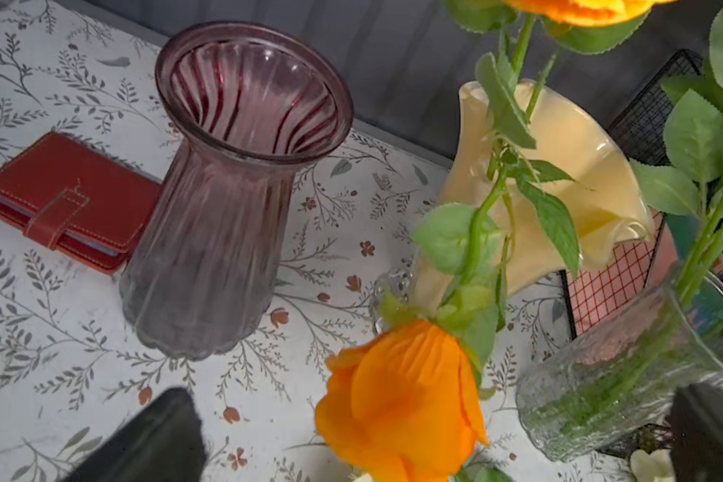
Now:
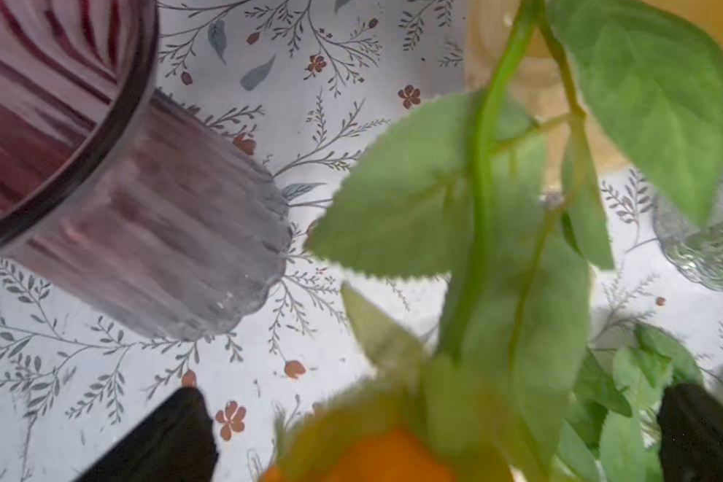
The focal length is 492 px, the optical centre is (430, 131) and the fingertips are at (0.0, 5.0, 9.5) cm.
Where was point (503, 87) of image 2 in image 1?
[487, 210]
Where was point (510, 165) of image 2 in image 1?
[485, 240]
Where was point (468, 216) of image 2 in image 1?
[465, 252]
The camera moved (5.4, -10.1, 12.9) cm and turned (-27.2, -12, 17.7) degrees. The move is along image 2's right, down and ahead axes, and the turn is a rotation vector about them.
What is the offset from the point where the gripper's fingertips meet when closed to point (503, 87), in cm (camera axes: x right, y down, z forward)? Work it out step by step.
In image 1: (487, 210)
Lens distortion: small, but non-square pixels can throw off triangulation
Estimated depth ~ 10.7 cm
Right of the camera = (x - centre x) * depth / focal length = (503 - 430) * 10.7 / 492 = 1.6 cm
Down from the camera = (y - centre y) * depth / focal length = (87 - 131) * 10.7 / 492 = -1.0 cm
From the fingertips = (right, down, depth) - fingertips = (1.6, -1.0, 10.7) - (0.0, 5.0, 9.5) = (1.6, -6.0, 1.2) cm
If I closed now, would that point be between the fingertips? no
